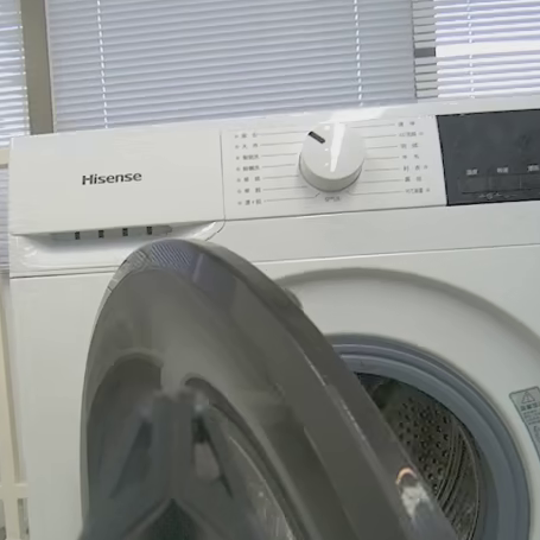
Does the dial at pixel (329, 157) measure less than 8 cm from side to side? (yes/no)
Yes.

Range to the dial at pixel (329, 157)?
Depth: 19.2 in.

